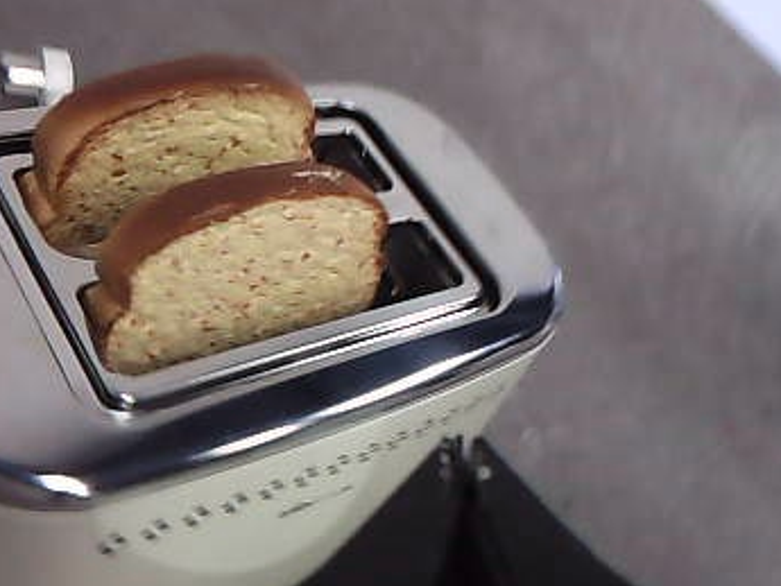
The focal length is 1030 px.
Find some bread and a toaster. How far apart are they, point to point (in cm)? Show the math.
Bread: pixel (232, 259), depth: about 32.8 cm
Toaster: pixel (46, 512), depth: about 29.0 cm
Difference across the image: about 8.4 cm
Depth difference = 32.8 - 29.0 = 3.8 cm
Distance = sqrt(difference across the image^2 + depth difference^2) = sqrt(8.4^2 + 3.8^2) = 9.2 cm
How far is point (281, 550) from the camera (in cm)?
41.3
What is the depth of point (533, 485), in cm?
58.9
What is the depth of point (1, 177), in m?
0.34
